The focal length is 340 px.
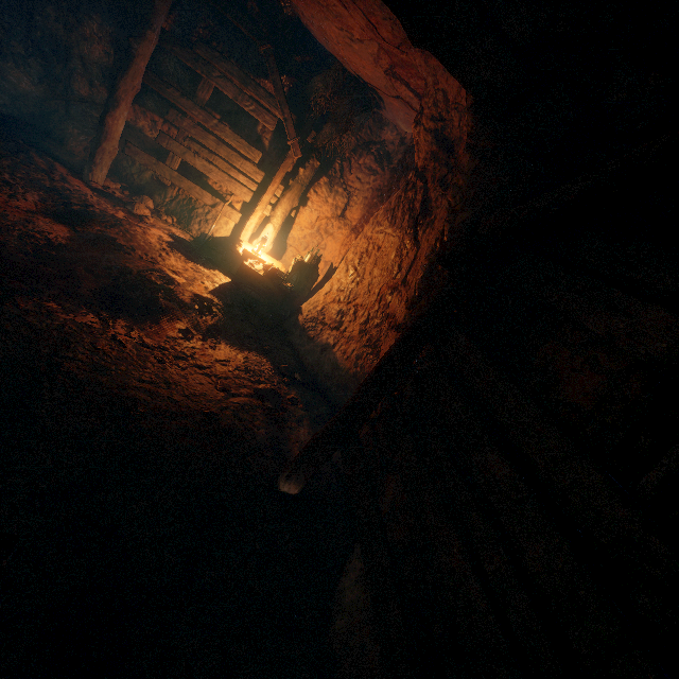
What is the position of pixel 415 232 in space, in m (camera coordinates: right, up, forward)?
(1.03, 1.45, 4.61)

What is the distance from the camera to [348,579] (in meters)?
2.98

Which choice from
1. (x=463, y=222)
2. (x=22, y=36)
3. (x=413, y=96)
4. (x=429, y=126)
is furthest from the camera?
(x=22, y=36)

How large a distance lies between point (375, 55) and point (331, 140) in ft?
6.25

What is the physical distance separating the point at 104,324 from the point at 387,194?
588 centimetres

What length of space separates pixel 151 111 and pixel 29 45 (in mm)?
2206

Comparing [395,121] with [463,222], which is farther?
[395,121]

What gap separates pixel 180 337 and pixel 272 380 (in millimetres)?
1390

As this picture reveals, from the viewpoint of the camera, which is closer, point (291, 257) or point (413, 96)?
point (413, 96)

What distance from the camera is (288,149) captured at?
7414 mm

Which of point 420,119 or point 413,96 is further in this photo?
point 413,96

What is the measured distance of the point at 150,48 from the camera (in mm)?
5988

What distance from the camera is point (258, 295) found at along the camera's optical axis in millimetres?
6836

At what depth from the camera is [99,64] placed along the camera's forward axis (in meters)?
6.46

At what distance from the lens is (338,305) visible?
5969mm

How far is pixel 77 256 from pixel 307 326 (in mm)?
3459

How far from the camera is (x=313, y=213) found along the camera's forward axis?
8.18 m

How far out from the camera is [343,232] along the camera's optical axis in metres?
8.27

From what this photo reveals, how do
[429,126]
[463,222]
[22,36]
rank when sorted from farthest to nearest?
[22,36], [429,126], [463,222]

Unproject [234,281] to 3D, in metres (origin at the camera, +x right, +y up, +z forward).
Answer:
(-2.08, 1.15, 6.76)

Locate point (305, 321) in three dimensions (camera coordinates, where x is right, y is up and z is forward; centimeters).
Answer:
(-64, 32, 629)

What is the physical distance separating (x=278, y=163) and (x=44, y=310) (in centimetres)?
556

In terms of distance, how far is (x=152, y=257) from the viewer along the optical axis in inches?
221
